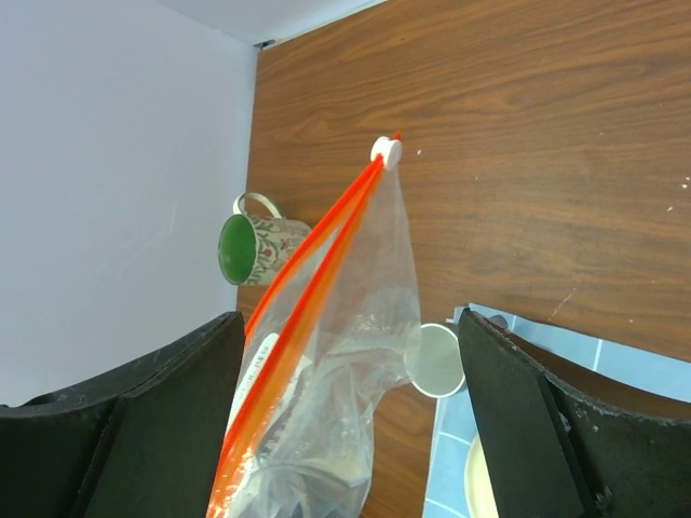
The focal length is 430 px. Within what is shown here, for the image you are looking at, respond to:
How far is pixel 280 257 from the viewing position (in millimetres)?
594

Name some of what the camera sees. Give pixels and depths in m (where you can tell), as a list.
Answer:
- white slider (385, 152): 0.205 m
- zipper (313, 243)

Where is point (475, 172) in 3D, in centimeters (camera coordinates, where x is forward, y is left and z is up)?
(46.7, -13.4, 10.3)

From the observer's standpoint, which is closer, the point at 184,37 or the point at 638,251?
the point at 638,251

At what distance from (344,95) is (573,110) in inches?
12.77

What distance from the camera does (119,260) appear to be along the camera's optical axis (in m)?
0.684

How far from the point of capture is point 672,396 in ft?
1.113

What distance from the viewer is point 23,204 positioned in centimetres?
58.6

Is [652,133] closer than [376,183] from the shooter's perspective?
No

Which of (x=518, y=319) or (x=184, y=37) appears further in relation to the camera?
(x=184, y=37)

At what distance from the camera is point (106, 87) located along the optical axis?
639 mm

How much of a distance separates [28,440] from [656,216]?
0.423 meters

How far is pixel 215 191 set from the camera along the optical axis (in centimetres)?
78.6

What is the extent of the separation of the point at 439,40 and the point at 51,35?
53.3cm

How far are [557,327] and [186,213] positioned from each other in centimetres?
62.3

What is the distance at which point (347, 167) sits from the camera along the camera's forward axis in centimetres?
60.6

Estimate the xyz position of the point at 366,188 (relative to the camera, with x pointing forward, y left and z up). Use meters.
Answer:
(0.199, -0.006, 0.036)

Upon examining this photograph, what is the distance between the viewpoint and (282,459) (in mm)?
195
